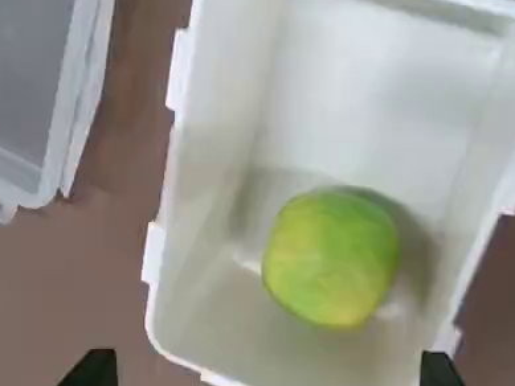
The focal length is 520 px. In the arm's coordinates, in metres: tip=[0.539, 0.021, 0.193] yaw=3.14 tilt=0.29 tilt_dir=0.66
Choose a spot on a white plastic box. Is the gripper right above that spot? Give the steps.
White plastic box: pixel (325, 69)
Spot straight below the gripper: (346, 208)
Error right in the picture ≈ -0.022 m
Error up in the picture ≈ 0.073 m
Picture right, in the arm's axes = (cos(yaw), sin(yaw)) = (cos(3.14), sin(3.14)) = (-1.000, 0.002)
Picture up, in the arm's axes = (-sin(yaw), cos(yaw)) = (-0.002, -1.000)
Move = error right * picture right + error up * picture up = -0.022 * (-1.000, 0.002) + 0.073 * (-0.002, -1.000) = (0.022, -0.073) m
Target = tip + move = (0.539, 0.021) + (0.022, -0.073) = (0.561, -0.052) m
Distance to move = sqrt(0.022^2 + (-0.073)^2) = 0.076 m
Lined up (within 0.02 m)? 0.076 >= 0.02, so no
